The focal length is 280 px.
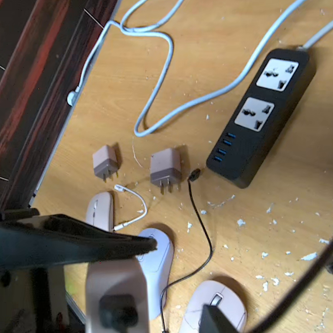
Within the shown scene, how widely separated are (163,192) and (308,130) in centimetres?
19.0

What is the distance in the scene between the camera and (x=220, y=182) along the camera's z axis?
0.389 m

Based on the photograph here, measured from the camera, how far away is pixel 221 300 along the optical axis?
0.320 meters

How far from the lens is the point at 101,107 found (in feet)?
1.925

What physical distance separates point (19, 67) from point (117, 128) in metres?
0.299

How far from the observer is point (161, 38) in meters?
0.542

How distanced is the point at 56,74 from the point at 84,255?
0.654m

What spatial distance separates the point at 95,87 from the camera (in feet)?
2.029

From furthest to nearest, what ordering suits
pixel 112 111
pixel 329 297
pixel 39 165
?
pixel 39 165, pixel 112 111, pixel 329 297

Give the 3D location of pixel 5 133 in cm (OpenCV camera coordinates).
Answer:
(-39.0, -7.5, 61.8)

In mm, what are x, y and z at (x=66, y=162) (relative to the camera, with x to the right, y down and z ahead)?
(-226, -9, 599)

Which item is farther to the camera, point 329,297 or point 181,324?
point 181,324

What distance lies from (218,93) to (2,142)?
50.8cm

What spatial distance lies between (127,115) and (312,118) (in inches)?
11.69

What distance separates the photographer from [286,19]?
1.352ft

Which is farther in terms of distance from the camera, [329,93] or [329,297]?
[329,93]

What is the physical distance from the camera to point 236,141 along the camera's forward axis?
36.0 cm

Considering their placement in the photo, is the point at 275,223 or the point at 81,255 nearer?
the point at 81,255

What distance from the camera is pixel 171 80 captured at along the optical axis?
0.494 m

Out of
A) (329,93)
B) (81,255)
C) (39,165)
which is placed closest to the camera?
(81,255)

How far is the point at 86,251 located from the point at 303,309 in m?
0.256

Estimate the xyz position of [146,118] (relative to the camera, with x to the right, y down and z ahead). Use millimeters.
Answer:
(-39, -80, 500)

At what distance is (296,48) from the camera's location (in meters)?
0.381
